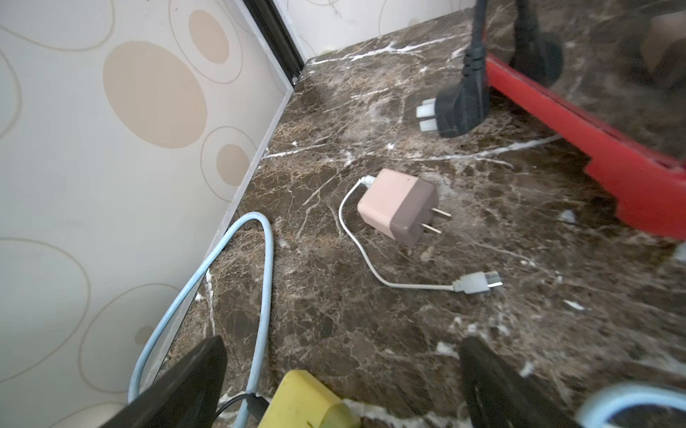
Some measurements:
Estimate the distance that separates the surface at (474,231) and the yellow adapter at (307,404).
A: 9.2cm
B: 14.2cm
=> B
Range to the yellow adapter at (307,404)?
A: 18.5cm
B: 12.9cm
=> B
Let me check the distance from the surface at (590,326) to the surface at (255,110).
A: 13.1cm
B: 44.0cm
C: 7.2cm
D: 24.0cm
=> B
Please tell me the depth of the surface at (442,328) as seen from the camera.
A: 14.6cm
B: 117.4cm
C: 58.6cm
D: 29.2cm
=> A
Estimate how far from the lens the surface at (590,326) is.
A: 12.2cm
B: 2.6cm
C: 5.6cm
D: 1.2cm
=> A
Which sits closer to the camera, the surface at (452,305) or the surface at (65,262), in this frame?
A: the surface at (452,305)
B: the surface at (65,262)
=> A
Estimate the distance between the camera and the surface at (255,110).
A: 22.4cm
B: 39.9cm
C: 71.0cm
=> B
